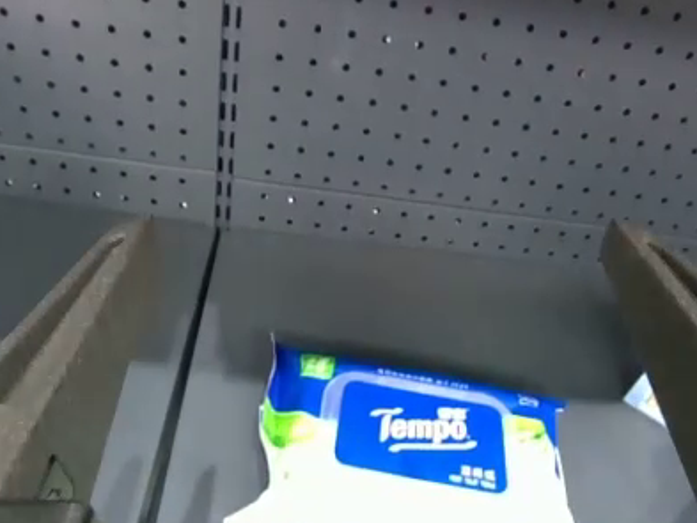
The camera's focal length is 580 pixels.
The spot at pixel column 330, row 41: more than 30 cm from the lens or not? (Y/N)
Y
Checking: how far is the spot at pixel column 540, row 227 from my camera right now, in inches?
20.9 in.
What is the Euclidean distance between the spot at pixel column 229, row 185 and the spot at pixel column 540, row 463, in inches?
My estimate is 12.8 in.
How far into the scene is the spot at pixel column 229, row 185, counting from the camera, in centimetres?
That's 50.2 cm.
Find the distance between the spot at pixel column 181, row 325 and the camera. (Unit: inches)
About 16.8 in from the camera.
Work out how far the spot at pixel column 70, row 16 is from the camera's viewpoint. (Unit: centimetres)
The depth is 39.9 cm.
